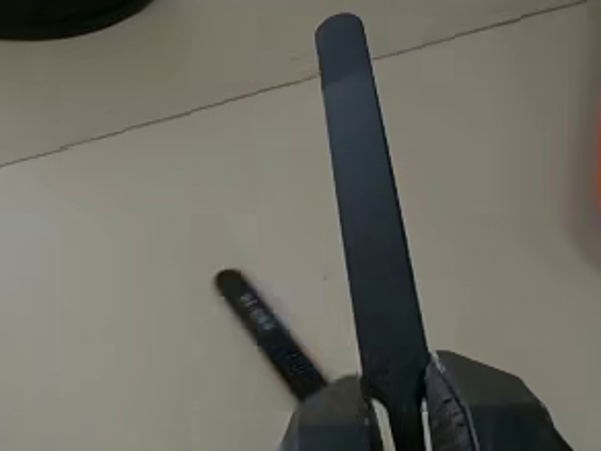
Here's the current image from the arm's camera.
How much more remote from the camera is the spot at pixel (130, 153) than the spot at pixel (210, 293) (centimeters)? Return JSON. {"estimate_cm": 3.9}
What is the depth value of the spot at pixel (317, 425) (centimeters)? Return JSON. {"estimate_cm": 7.6}
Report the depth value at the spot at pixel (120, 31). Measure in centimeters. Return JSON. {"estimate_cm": 28.8}
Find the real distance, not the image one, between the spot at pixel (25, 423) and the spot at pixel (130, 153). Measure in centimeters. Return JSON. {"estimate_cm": 9.5}
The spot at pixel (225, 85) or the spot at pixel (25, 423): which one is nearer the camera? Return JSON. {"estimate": "spot at pixel (25, 423)"}
